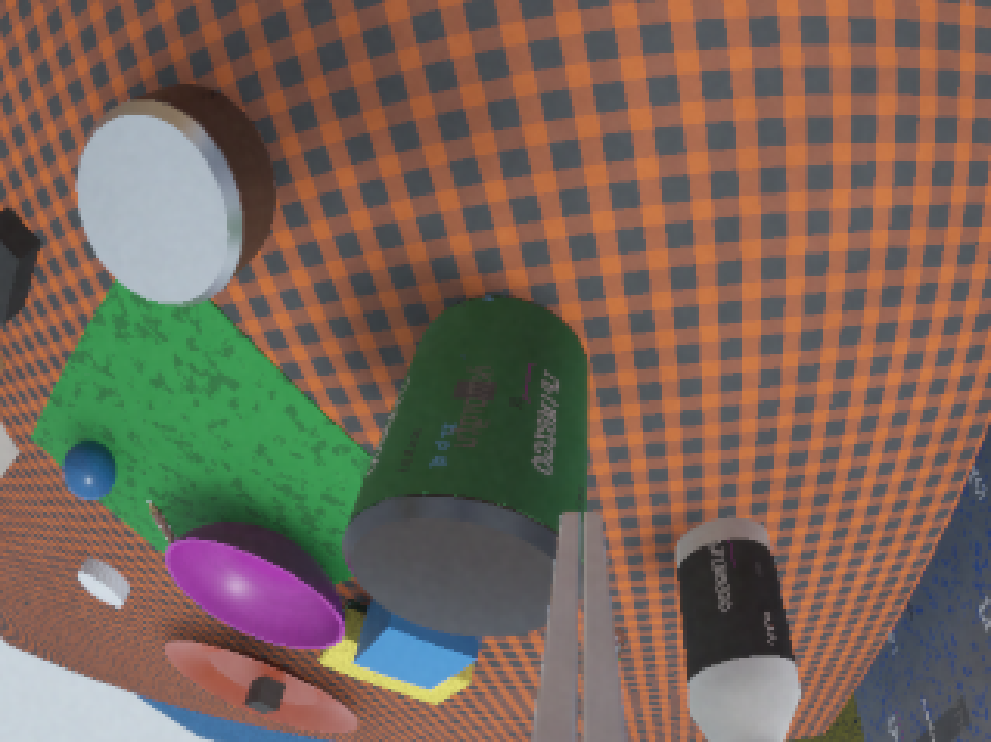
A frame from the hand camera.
If I wanted my jaws lined up with the block located at (411, 650), how far would I slide sideways, in centimetres?
9.8 left
Tell me which way, left or right, the TCP should go for the can located at (476, 473).
left
Fingertips to the block located at (4, 265): how far, in centimetres? Number only.
31.9
